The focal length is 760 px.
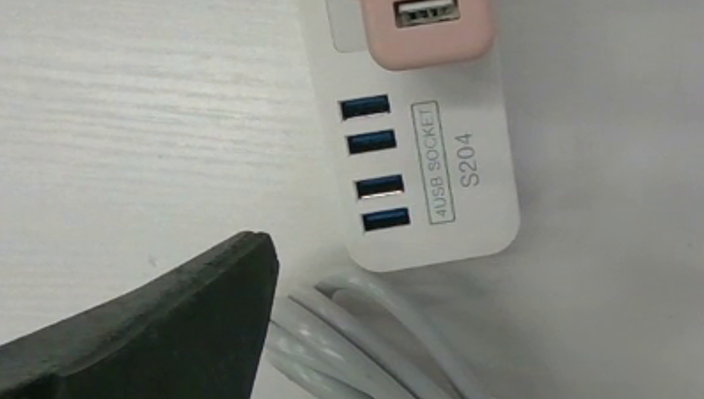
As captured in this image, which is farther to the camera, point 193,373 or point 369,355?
point 369,355

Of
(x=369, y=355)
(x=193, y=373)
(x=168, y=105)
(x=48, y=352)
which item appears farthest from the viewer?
(x=168, y=105)

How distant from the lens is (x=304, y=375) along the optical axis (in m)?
0.220

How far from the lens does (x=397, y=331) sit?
229 mm

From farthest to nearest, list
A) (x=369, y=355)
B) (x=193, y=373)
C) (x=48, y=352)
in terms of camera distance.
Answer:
(x=369, y=355) → (x=193, y=373) → (x=48, y=352)

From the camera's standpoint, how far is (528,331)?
247 millimetres

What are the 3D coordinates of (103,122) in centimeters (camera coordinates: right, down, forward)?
(-7.1, -2.3, 24.0)

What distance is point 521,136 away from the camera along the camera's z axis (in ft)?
0.751

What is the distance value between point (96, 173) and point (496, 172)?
0.121 meters

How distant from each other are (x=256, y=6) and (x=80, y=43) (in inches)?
2.02

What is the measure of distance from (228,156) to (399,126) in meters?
0.063

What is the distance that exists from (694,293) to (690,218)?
0.027m

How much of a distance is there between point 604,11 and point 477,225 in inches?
2.97

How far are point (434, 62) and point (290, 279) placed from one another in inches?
4.64

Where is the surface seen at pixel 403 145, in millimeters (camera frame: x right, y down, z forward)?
(14, -14, 202)

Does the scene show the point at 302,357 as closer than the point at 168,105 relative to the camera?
Yes

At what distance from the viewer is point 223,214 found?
0.245m

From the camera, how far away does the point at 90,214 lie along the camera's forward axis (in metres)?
0.248

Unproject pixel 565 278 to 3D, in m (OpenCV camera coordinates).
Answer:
(0.069, 0.026, 0.241)

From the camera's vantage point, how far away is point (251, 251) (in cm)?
14.1

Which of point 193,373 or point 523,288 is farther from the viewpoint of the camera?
point 523,288

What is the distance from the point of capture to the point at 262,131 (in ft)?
0.775

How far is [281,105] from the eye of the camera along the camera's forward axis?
0.766 ft
